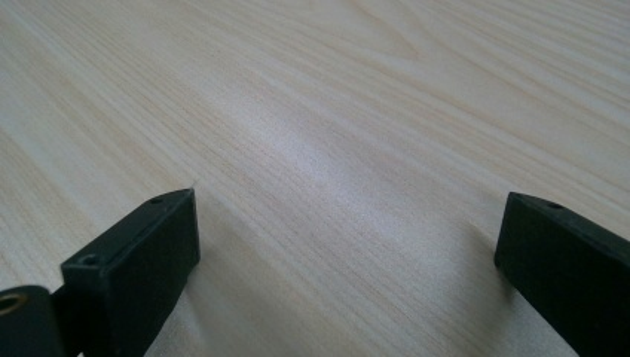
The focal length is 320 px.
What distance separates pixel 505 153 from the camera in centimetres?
11.6

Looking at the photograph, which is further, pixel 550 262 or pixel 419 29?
pixel 419 29

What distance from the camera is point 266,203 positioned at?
0.108 meters

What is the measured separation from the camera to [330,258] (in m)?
0.099

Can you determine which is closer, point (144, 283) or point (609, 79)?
point (144, 283)

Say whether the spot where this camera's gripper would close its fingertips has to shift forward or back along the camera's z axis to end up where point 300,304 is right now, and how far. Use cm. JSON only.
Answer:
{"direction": "back", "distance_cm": 2.0}

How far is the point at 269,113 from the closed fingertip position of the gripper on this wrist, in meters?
0.042

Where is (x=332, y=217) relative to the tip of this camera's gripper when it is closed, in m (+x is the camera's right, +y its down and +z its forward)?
(-0.003, 0.006, -0.007)

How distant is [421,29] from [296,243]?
113 millimetres

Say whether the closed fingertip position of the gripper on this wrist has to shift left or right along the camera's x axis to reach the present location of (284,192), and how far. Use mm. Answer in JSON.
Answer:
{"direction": "left", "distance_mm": 19}

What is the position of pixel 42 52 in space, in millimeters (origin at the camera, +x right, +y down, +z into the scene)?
(-119, -55, 140)

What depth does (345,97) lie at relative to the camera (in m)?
0.128

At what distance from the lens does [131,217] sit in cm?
6.6

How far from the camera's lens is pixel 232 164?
0.114m

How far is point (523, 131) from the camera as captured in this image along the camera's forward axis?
120 millimetres

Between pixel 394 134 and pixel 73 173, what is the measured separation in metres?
0.116

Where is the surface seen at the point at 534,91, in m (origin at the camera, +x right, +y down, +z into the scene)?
(0.089, -0.035, 0.130)

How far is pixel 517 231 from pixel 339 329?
0.052 meters

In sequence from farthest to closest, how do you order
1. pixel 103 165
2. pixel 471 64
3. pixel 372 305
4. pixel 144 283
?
pixel 471 64 → pixel 103 165 → pixel 372 305 → pixel 144 283

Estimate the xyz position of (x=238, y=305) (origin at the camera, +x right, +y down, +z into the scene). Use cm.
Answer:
(-2.2, 3.7, 9.3)

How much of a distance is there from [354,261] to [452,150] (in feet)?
0.179

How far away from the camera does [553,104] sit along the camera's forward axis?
0.126 meters

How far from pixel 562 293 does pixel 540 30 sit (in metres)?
0.133

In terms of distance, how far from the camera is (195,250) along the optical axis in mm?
92

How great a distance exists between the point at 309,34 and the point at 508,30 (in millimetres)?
91

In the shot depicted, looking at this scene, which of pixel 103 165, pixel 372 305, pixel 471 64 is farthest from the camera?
pixel 471 64
